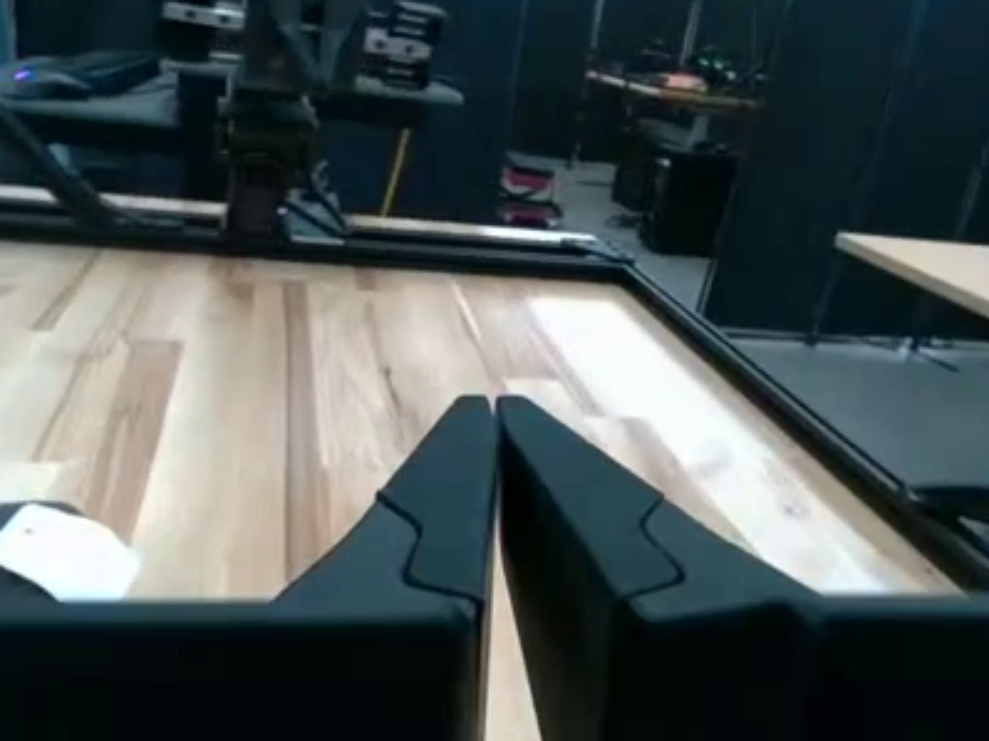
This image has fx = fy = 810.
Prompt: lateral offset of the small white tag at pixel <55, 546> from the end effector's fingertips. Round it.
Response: Just about 14 centimetres to the left.

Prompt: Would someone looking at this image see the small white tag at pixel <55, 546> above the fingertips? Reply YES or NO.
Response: NO.

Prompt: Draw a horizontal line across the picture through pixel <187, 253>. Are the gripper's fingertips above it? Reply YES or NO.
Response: NO.

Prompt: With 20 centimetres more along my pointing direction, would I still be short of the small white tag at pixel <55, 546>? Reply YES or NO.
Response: NO

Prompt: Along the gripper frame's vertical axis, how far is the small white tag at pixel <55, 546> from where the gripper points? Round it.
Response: It's 12 centimetres down.

